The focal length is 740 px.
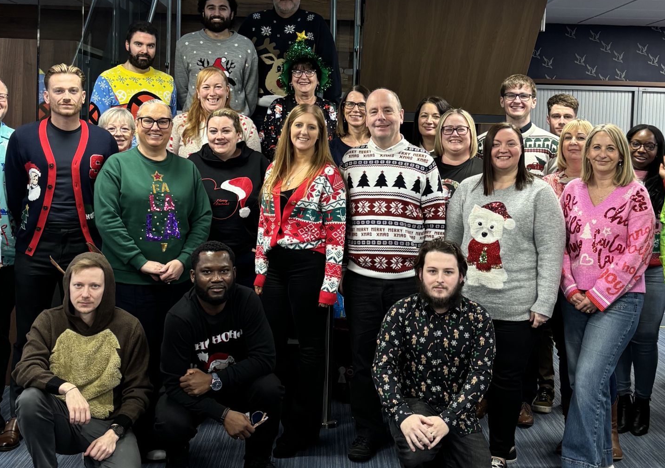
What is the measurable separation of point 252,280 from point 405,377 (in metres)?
0.95

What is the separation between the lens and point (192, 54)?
4508mm

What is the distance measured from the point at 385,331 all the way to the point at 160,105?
54.5 inches

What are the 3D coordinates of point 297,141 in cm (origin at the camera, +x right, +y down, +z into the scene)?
(-15, -41, 323)

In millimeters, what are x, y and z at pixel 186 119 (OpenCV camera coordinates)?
(-771, -608, 3895)

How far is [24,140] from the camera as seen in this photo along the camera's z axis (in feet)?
11.0

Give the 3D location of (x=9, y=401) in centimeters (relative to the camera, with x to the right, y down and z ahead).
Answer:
(-170, 88, 394)

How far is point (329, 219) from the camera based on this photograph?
3174 mm

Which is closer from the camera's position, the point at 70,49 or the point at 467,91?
the point at 70,49

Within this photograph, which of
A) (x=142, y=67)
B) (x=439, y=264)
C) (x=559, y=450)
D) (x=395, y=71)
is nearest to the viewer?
(x=439, y=264)

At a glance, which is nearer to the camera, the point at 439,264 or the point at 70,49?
the point at 439,264

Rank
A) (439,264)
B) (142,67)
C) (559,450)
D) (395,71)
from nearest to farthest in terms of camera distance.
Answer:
1. (439,264)
2. (559,450)
3. (142,67)
4. (395,71)

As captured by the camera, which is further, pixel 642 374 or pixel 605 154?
pixel 642 374

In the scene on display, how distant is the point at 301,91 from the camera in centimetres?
403

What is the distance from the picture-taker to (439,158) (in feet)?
12.1

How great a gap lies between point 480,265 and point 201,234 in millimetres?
1234

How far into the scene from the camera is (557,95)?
4.15 meters

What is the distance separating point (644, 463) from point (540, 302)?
103 cm

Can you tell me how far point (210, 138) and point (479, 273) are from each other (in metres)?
1.37

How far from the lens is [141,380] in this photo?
9.93 feet

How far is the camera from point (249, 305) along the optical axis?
3.04 metres

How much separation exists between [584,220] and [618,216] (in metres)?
0.14

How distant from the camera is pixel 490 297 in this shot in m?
3.06
